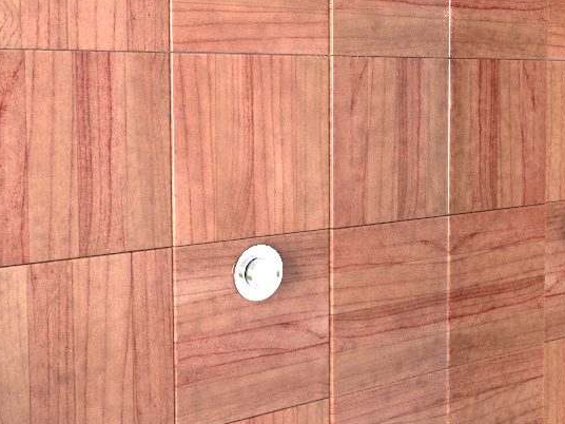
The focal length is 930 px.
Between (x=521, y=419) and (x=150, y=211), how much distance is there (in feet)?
2.65

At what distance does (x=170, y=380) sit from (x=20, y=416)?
0.25 m

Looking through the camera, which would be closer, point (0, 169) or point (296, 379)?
point (0, 169)

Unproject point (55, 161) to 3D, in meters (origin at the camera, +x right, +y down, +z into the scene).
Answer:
(-0.34, -0.08, 1.44)

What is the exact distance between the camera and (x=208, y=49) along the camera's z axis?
1551mm

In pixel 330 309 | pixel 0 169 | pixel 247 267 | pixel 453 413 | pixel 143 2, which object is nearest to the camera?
pixel 0 169

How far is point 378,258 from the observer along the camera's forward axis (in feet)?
5.89

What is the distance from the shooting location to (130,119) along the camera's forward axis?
149 centimetres

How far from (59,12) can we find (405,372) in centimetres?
96

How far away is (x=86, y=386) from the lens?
59.4 inches

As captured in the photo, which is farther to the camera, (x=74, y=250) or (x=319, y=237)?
(x=319, y=237)

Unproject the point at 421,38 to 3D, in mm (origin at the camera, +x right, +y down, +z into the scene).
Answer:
(270, -338, 1793)

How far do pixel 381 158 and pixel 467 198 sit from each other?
0.21 metres

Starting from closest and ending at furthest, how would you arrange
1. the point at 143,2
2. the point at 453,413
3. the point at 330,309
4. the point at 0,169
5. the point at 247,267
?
1. the point at 0,169
2. the point at 143,2
3. the point at 247,267
4. the point at 330,309
5. the point at 453,413

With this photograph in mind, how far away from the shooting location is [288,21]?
1630 millimetres

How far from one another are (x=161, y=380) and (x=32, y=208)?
36 cm

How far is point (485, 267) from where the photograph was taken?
1812mm

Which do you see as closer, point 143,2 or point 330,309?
point 143,2

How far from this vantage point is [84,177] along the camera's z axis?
1466 mm

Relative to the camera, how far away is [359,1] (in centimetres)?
170

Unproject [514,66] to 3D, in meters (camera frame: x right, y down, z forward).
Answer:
(0.43, -0.27, 1.70)

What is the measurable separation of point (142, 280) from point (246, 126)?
0.31m

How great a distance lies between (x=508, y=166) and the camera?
5.70ft
